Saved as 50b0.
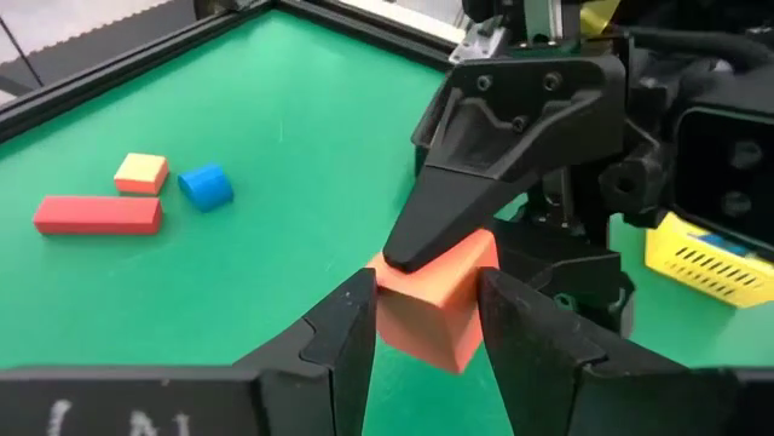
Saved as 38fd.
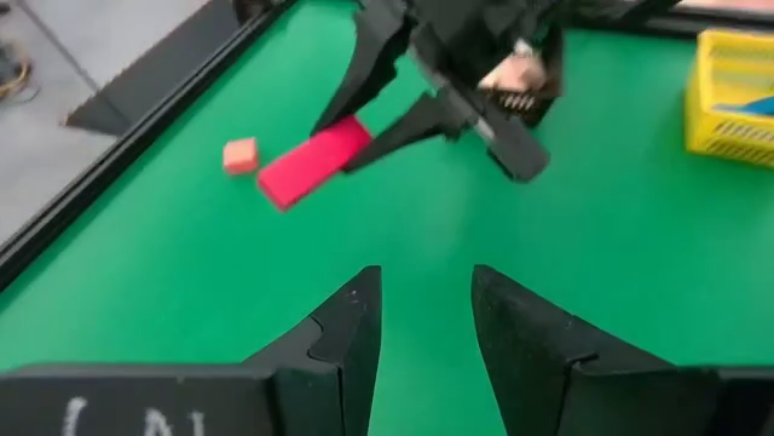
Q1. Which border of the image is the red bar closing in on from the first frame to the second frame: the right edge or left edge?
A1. Right edge.

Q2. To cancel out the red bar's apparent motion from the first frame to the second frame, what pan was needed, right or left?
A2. Right.

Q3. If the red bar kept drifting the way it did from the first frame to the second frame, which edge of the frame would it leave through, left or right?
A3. Right.

